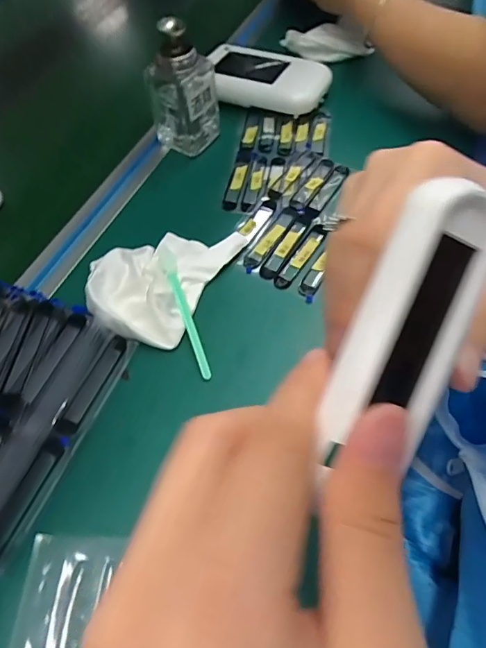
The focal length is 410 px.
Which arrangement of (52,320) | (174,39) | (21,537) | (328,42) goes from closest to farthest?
(21,537) < (52,320) < (174,39) < (328,42)

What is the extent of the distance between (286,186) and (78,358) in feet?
0.837

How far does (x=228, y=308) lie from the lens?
1.141ft

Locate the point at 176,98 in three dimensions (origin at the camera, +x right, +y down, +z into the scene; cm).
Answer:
(-6.3, -21.5, 39.5)

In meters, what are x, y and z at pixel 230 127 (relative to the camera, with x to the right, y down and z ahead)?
(-0.014, -0.220, 0.462)

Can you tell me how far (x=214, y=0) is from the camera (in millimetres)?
836

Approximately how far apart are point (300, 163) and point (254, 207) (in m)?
0.072

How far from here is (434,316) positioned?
10.6cm

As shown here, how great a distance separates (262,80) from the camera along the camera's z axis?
0.455m

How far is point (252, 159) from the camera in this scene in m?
0.434

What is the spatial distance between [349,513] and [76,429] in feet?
0.811

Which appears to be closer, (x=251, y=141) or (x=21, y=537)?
(x=21, y=537)

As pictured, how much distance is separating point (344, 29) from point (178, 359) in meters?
0.455

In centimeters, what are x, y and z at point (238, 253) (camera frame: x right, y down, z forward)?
(-0.4, -6.3, 37.2)

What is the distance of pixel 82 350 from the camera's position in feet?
0.981

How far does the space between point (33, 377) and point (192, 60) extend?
0.308 meters

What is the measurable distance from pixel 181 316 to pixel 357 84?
35.2cm

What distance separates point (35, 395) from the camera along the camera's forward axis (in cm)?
27.1

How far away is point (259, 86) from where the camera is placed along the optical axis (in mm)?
465

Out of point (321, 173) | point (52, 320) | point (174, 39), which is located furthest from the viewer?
point (321, 173)

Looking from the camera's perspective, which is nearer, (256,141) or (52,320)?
(52,320)

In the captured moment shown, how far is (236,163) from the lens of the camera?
43.9cm

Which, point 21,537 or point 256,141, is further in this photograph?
point 256,141
